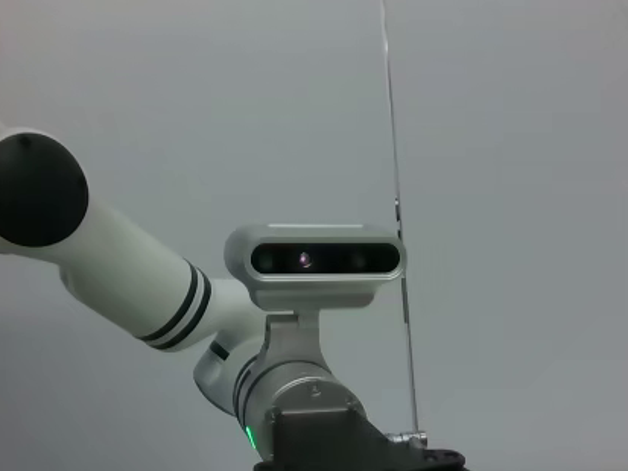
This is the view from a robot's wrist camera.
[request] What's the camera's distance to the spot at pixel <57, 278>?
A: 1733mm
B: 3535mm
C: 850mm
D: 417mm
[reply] C
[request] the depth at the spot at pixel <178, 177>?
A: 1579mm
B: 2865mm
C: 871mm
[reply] C
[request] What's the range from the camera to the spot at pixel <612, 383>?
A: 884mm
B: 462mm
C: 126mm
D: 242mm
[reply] A
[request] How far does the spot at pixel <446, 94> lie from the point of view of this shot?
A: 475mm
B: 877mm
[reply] B
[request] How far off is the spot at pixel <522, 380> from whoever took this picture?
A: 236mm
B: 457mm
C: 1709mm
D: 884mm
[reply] D
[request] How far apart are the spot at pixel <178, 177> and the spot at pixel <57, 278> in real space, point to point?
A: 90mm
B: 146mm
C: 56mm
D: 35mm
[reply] B
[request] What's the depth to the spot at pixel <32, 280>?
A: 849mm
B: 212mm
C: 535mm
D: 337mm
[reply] A
